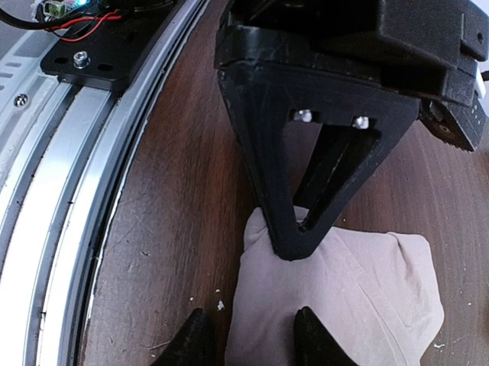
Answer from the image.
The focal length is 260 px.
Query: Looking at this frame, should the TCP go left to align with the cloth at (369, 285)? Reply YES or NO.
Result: NO
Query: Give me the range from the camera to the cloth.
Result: 12.8 centimetres
